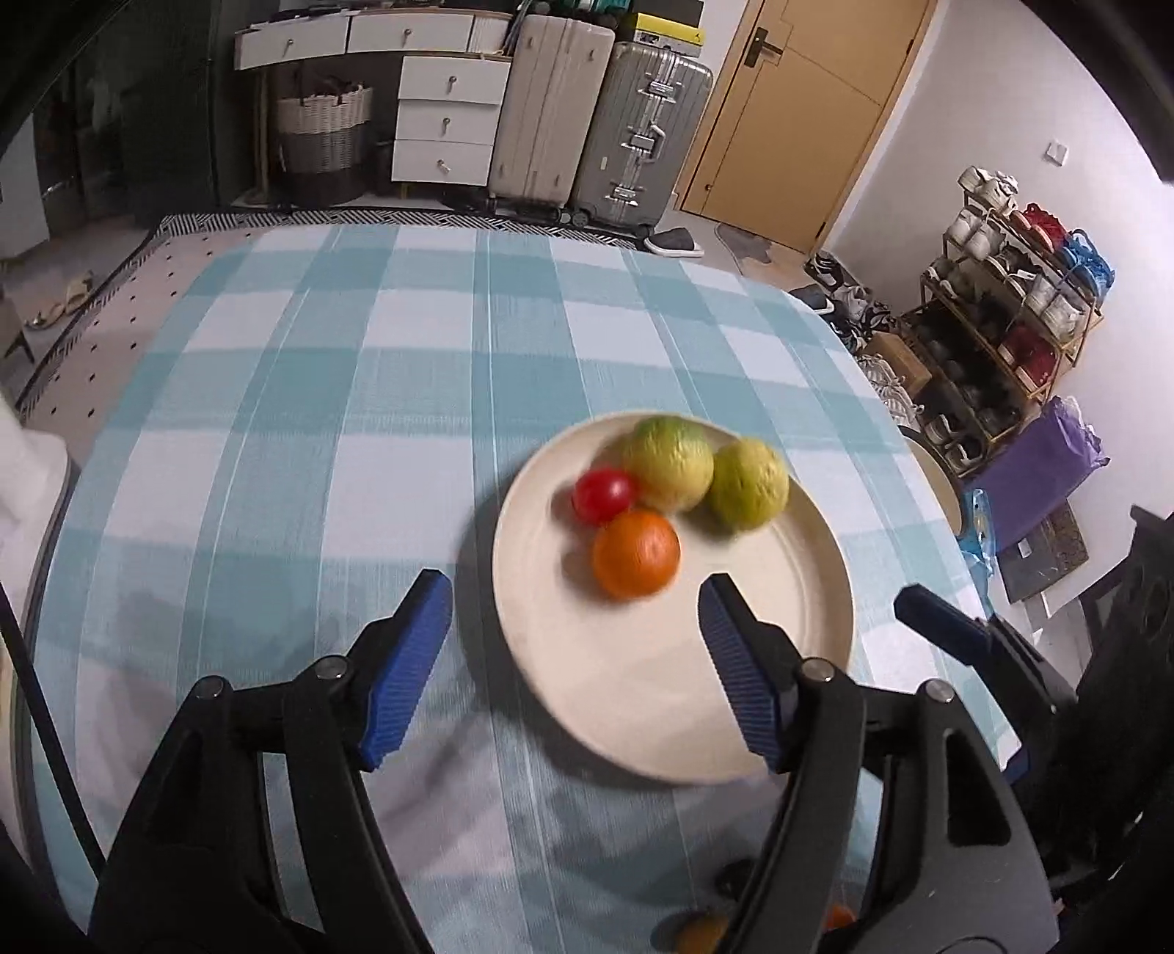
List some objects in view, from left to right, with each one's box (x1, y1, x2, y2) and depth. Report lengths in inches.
- white drawer cabinet: [391, 138, 492, 186]; 49.1 in
- white drawer cabinet: [395, 101, 500, 146]; 44.5 in
- silver suitcase: [488, 15, 614, 207]; 45.5 in
- beige round plate: [492, 411, 853, 783]; 7.3 in
- silver suitcase: [571, 43, 712, 234]; 45.5 in
- red cherry tomato: [572, 468, 638, 526]; 8.3 in
- orange fruit: [591, 509, 680, 600]; 7.5 in
- green citrus fruit: [623, 416, 714, 514]; 8.5 in
- green citrus fruit: [708, 438, 790, 531]; 8.6 in
- brown cardboard box: [864, 332, 932, 397]; 50.5 in

